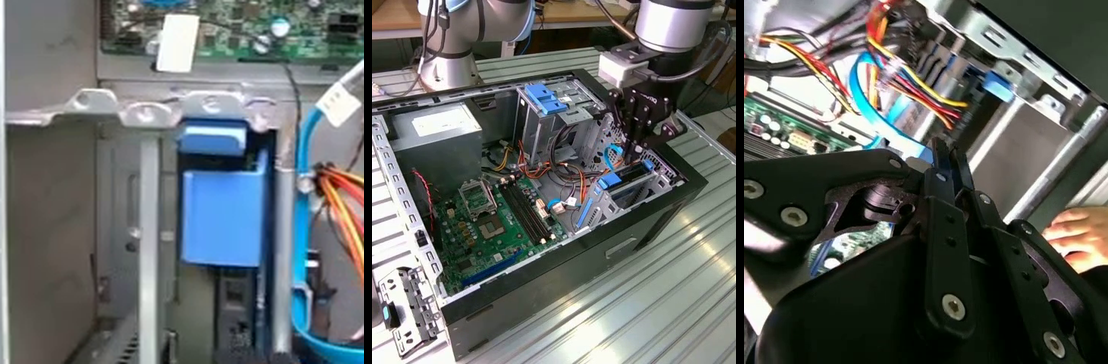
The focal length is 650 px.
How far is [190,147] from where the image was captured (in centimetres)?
17.5

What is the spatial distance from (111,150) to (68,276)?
0.238ft

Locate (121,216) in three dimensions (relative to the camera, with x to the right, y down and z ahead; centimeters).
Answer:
(-3.2, 1.8, 35.1)

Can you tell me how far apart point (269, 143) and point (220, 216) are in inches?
1.06

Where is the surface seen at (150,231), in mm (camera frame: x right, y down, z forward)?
(-9, 14, 189)

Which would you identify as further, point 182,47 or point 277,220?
point 182,47

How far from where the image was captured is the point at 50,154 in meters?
0.282

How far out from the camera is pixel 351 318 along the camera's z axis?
336 mm

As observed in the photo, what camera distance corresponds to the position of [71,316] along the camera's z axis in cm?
30.9

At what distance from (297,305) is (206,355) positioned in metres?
0.070

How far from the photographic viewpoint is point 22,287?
25.4 centimetres

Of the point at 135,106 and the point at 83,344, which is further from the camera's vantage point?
the point at 83,344

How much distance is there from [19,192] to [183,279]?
9.1 cm

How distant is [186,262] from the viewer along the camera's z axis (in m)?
0.188

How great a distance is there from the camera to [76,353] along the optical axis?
314mm

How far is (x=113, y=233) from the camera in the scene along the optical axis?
1.157ft

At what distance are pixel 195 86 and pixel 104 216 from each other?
85mm

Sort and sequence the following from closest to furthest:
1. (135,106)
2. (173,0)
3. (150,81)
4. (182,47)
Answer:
(135,106) < (182,47) < (173,0) < (150,81)

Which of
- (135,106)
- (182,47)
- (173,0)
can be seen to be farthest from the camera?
(173,0)

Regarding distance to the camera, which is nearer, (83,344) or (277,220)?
(277,220)

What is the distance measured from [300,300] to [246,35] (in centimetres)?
12.9

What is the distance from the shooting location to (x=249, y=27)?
1.011ft

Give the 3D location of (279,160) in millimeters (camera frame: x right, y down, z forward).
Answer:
(28, -6, 188)
